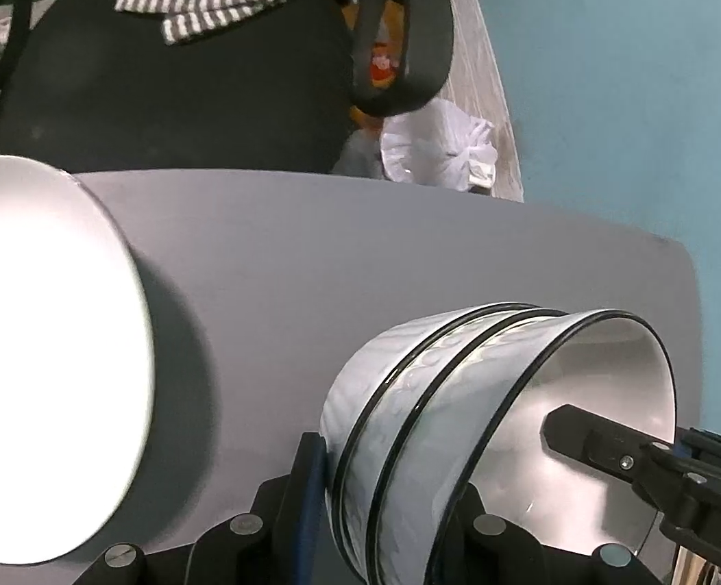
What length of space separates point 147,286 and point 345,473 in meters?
0.14

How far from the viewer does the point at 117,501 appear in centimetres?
12.7

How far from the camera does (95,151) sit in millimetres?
382

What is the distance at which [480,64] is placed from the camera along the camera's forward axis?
0.72m

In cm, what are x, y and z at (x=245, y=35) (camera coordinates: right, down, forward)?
(-14.7, -33.6, 45.6)

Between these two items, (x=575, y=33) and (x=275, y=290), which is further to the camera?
(x=575, y=33)

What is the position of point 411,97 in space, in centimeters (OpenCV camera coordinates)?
(4.6, -18.2, 35.9)

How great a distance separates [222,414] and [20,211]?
14.0 centimetres

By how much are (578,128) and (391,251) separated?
0.47 m

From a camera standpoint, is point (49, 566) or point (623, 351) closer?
point (623, 351)

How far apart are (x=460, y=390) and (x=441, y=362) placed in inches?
0.42

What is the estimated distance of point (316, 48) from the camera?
1.587 feet

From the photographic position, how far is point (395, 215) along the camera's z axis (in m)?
0.24

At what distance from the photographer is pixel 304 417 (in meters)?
0.20

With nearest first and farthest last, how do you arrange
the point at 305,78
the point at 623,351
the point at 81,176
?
the point at 623,351, the point at 81,176, the point at 305,78

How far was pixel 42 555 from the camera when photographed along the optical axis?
110 mm

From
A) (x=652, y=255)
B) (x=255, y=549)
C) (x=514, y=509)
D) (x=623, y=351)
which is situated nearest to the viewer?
(x=255, y=549)

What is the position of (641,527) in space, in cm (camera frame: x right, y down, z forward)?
(9.8, 7.8, 10.4)

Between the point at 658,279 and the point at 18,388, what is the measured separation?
0.49 meters

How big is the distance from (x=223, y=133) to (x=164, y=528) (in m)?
0.40

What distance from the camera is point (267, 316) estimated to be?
0.21 metres

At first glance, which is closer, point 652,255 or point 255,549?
point 255,549

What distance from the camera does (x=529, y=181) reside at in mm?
634
